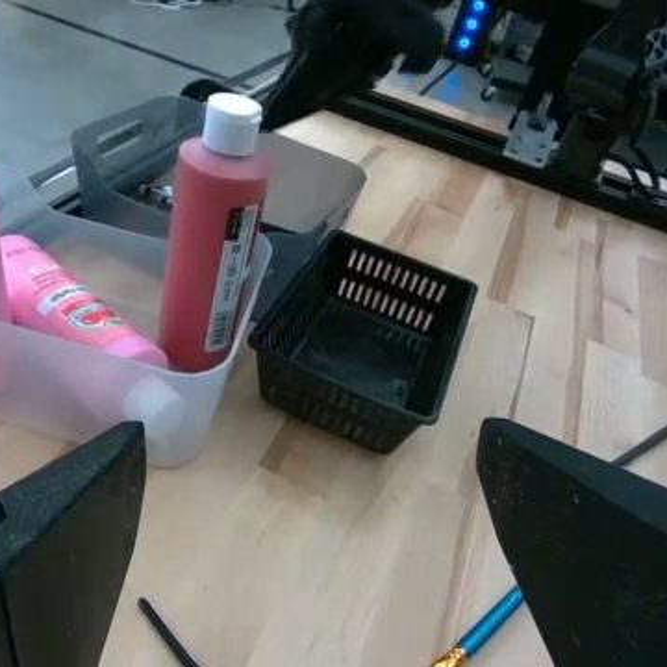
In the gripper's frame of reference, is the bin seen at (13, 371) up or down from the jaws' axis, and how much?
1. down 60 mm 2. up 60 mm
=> 1
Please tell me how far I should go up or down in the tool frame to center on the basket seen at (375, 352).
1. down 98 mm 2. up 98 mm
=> 1
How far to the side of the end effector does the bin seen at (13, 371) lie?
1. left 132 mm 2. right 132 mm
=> 1
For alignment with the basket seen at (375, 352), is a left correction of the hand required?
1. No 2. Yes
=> 1
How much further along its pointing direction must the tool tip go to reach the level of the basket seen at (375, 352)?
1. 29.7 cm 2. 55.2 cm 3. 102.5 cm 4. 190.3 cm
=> 1
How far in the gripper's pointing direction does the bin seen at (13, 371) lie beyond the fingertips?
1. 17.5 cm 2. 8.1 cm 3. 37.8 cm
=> 1
